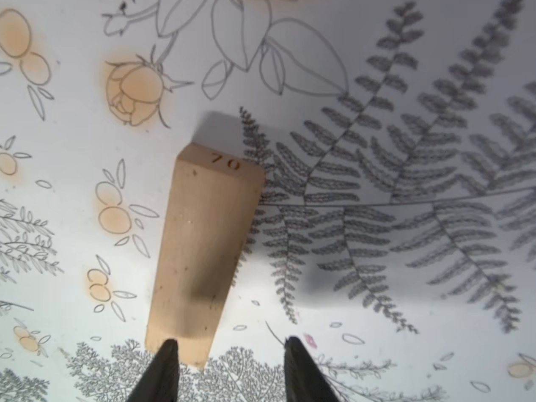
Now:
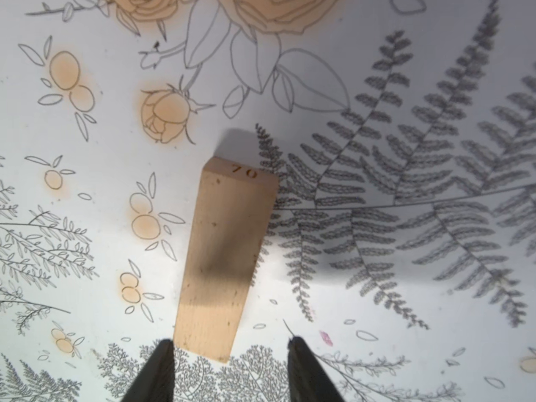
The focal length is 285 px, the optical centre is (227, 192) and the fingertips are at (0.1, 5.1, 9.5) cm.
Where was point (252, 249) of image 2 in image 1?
[233, 249]
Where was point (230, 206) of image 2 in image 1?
[209, 201]
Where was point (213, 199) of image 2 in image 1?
[189, 192]
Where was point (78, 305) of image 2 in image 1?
[42, 302]
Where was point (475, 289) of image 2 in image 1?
[469, 294]
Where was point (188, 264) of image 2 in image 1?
[161, 263]
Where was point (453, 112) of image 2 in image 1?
[464, 102]
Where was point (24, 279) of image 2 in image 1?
out of view
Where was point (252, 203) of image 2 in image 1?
[234, 198]
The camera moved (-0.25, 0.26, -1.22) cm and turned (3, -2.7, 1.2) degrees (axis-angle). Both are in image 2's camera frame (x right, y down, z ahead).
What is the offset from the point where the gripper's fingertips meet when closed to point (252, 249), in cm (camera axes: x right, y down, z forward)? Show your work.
Match in image 1: (233, 249)
Lens distortion: small
Corrected for the turn = (233, 249) rotated by (-3, 2.7, -1.2) degrees = (248, 265)
Shift in y = 265 - 249 = 16 px
Pixels from centre = 265 - 192 = 73 px
Depth = (focal length · move down - pixels from centre · move ahead) / shift = (285 · 0.26 - 73 · (-1.22)) / 16 = (74.1 - (-89.06)) / 16 = 163.16 / 16 = 10.2 cm
Right of the camera = (x - centre x) · depth / focal length = (252 - 227) · 10.2 / 285 = 0.9 cm
Down from the camera = (y - centre y) · depth / focal length = (249 - 192) · 10.2 / 285 = 2.0 cm
Offset = (right, down, depth) - fingertips = (0.9, 2.0, 10.2) - (0.1, 5.1, 9.5) = (0.8, -3.1, 0.7) cm
Would the fingertips close on that exact spot? no
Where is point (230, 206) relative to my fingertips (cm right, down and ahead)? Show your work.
Match in image 1: (209, 201)
Lens distortion: small, but non-square pixels can throw off triangulation
Estimated depth ≈ 9.5 cm
Right of the camera = (x - centre x) · depth / focal length = (230 - 227) · 9.5 / 285 = 0.1 cm
Down from the camera = (y - centre y) · depth / focal length = (206 - 192) · 9.5 / 285 = 0.5 cm
Offset = (right, down, depth) - fingertips = (0.1, 0.5, 9.5) - (0.1, 5.1, 9.5) = (0.0, -4.6, 0.0) cm
Would the fingertips close on that exact spot? no
